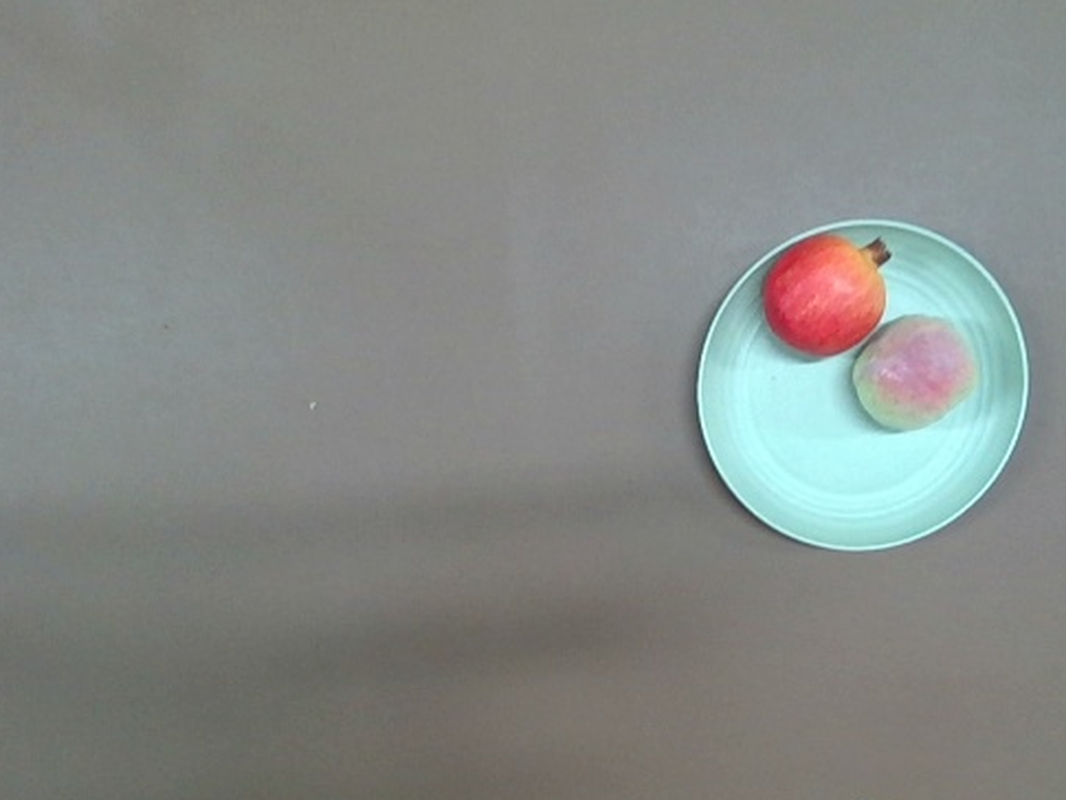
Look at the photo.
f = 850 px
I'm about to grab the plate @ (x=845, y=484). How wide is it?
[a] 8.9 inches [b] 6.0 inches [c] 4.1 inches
a
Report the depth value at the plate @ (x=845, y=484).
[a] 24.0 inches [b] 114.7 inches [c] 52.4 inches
a
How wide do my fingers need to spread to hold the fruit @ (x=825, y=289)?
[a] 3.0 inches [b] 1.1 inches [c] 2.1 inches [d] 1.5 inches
a
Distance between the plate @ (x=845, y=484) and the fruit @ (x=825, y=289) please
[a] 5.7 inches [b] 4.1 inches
a
